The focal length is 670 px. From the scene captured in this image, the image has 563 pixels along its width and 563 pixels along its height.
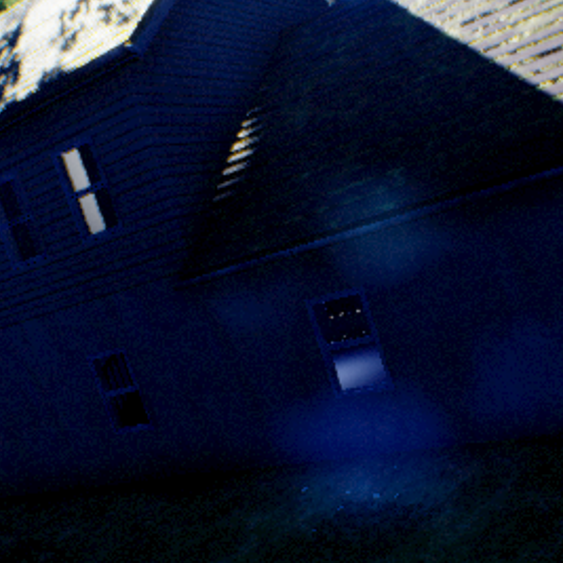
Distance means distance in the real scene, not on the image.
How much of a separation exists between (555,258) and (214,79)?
748 centimetres

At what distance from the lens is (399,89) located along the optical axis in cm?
1068

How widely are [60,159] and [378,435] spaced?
722cm

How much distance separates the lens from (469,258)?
8661mm

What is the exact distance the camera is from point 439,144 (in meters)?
9.13

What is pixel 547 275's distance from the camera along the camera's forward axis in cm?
814

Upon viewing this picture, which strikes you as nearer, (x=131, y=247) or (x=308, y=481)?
(x=308, y=481)

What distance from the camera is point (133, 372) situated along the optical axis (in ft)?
41.1

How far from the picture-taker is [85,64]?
11187 mm

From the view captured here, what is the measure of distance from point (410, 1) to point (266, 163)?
411 centimetres

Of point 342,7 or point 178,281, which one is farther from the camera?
point 342,7

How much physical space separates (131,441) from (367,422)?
200 inches

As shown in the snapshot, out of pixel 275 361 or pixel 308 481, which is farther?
pixel 275 361

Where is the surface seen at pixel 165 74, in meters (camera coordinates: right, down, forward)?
(-1.84, -3.40, 11.87)

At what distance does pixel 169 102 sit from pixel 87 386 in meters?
5.50

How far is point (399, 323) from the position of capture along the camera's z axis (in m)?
9.42

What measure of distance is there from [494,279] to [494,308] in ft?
1.31

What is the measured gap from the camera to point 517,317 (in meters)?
8.45

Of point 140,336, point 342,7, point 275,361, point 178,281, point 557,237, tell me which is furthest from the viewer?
point 342,7

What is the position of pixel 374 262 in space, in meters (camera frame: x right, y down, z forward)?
(1.34, -0.25, 9.44)

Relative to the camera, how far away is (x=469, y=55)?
10.1 m

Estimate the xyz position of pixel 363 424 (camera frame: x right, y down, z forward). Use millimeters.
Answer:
(1287, 2203, 10102)

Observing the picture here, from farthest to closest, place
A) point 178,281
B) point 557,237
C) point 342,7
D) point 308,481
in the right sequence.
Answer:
point 342,7 > point 178,281 > point 308,481 > point 557,237
